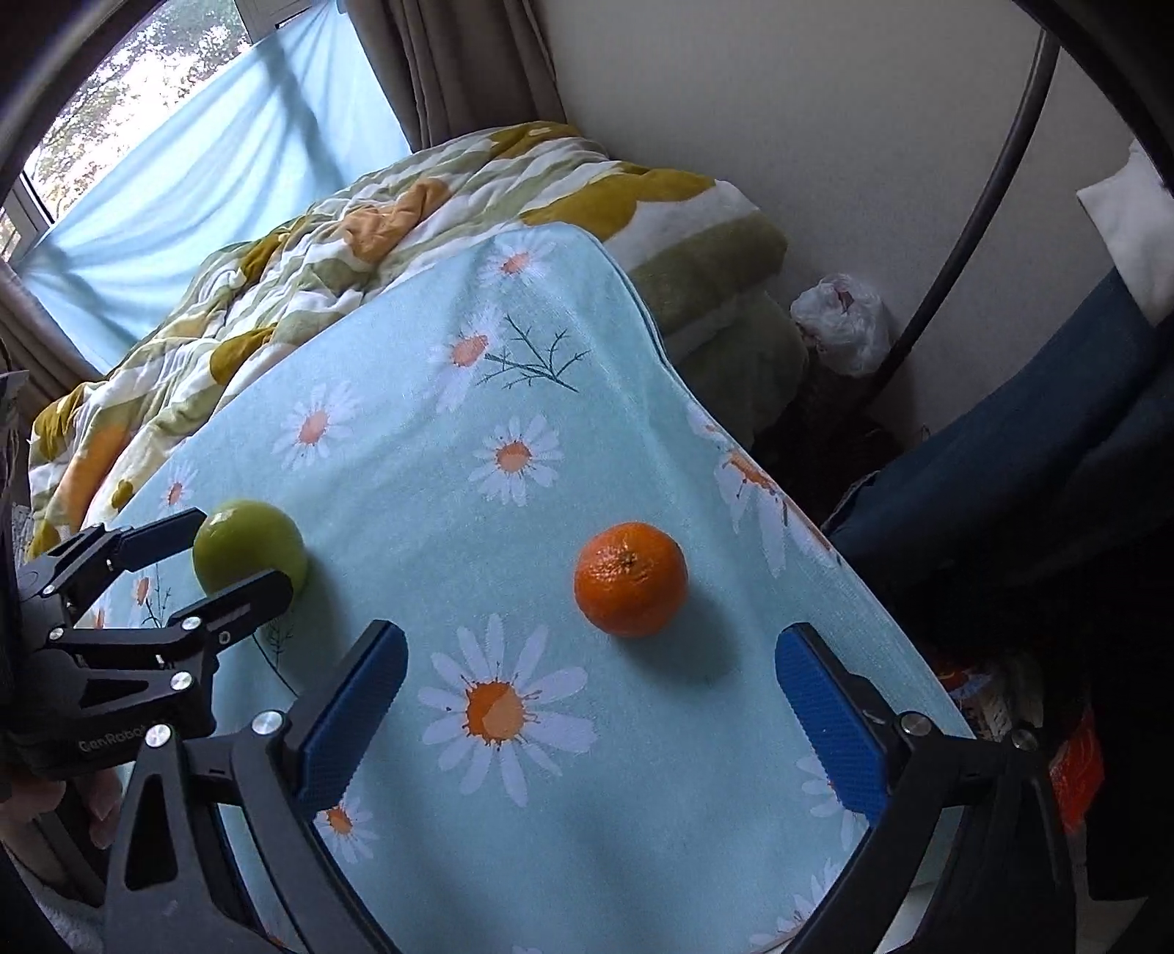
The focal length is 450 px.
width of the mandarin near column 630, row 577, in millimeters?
around 35 mm
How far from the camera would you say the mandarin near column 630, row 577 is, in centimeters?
around 12.9 cm
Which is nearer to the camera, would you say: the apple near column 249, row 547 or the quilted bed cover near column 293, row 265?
the apple
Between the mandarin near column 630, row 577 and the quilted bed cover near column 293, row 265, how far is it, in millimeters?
around 963 mm
